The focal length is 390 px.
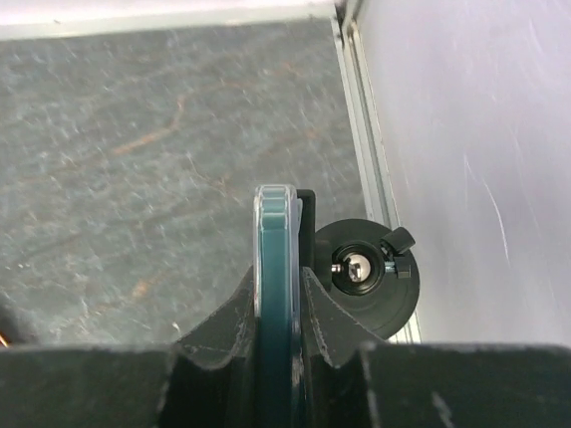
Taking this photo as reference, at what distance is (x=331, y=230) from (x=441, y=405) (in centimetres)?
33.0

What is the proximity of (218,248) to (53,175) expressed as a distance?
0.701ft

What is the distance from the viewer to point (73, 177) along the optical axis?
45.7 cm

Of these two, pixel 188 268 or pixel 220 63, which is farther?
pixel 220 63

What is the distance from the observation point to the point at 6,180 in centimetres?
45.0

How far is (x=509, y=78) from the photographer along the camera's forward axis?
267mm

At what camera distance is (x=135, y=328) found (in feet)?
1.377

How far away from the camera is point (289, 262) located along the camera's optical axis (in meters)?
0.104

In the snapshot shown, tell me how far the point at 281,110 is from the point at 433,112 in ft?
0.639

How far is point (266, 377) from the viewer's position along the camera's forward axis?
0.098 m

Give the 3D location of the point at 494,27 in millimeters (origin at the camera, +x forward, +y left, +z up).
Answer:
(276, -149, 133)

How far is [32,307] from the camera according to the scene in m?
0.418

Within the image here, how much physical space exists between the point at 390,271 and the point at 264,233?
10.52 inches

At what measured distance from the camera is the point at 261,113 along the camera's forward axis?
0.493 metres

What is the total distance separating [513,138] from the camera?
0.270 metres

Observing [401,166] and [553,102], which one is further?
[401,166]

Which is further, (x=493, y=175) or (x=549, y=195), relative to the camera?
(x=493, y=175)

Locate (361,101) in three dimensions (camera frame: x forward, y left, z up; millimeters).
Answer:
(508, -98, 147)

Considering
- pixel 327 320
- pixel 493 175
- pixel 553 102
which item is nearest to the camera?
pixel 327 320

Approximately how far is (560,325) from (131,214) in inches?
16.39

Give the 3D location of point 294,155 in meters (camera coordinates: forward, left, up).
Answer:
(0.481, -0.011, 0.071)

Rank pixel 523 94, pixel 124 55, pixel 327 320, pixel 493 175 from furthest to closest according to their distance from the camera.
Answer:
pixel 124 55 → pixel 493 175 → pixel 523 94 → pixel 327 320

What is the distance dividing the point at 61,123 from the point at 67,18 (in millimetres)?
154
